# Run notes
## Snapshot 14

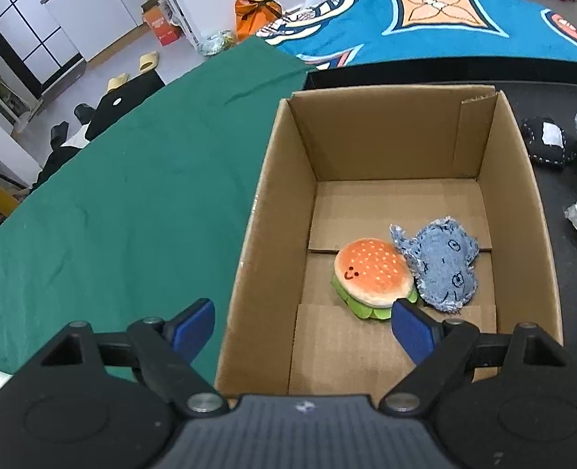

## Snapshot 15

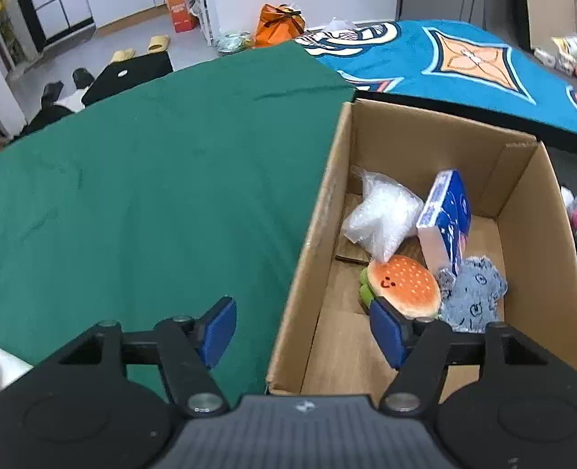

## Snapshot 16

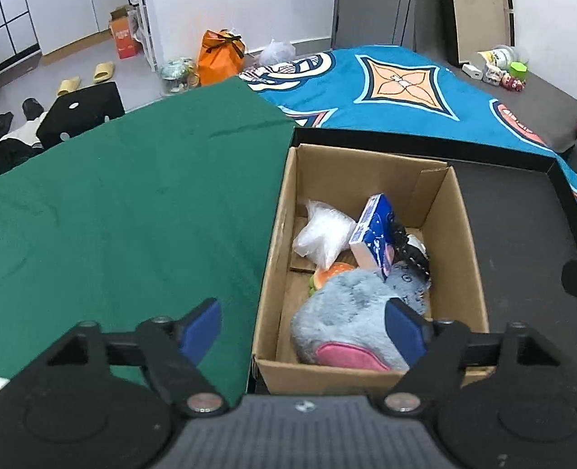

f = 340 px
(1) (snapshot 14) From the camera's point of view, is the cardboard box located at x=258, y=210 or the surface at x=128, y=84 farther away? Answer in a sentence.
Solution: Out of the surface at x=128, y=84 and the cardboard box located at x=258, y=210, the one further from the camera is the surface at x=128, y=84.
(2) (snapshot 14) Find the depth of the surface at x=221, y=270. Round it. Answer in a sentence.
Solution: As far as I can tell, the surface at x=221, y=270 is 12 inches from the camera.
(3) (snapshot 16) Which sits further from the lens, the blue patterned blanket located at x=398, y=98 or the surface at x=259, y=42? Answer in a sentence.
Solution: Of the surface at x=259, y=42 and the blue patterned blanket located at x=398, y=98, the camera is farther from the surface at x=259, y=42.
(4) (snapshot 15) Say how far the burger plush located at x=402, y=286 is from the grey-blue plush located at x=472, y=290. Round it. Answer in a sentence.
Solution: The straight-line distance between the burger plush located at x=402, y=286 and the grey-blue plush located at x=472, y=290 is 2 inches.
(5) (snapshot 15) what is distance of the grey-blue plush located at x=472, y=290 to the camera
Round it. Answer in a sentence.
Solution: The depth of the grey-blue plush located at x=472, y=290 is 8 inches.
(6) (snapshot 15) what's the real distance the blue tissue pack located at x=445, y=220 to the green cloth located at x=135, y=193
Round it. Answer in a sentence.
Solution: The 3D distance between the blue tissue pack located at x=445, y=220 and the green cloth located at x=135, y=193 comes to 12 inches.
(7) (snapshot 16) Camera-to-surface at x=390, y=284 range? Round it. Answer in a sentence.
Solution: The camera sees the surface at x=390, y=284 at a depth of 11 inches.
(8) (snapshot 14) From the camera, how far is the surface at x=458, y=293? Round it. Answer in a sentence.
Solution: Relative to the camera, the surface at x=458, y=293 sits at a depth of 8 inches.
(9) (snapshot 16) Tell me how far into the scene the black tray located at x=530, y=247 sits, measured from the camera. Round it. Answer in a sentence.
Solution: The range from the camera to the black tray located at x=530, y=247 is 13 inches.
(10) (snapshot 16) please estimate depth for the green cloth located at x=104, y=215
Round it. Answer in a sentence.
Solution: Along the camera's viewing axis, the green cloth located at x=104, y=215 is 15 inches out.
